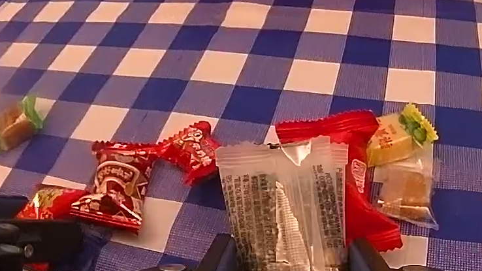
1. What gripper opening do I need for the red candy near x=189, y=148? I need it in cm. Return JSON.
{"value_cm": 2.4}
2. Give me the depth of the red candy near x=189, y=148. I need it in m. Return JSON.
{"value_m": 0.228}
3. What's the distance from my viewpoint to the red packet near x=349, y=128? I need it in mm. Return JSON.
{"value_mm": 208}
